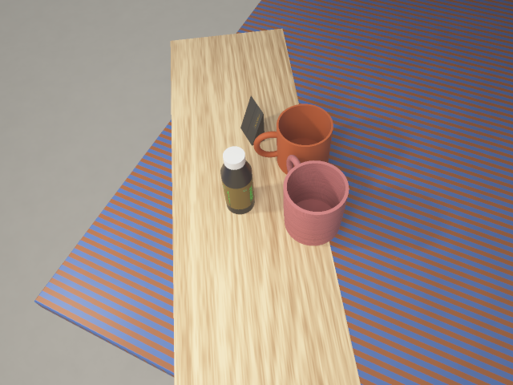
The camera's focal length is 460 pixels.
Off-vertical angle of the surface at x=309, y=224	1°
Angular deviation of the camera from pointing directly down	33°
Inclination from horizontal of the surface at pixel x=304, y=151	89°
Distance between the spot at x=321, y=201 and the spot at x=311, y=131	12cm
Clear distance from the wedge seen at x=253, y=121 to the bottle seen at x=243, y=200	9cm
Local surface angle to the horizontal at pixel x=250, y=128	70°
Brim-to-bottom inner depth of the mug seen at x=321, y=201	9cm
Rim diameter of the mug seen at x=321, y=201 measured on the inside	8cm
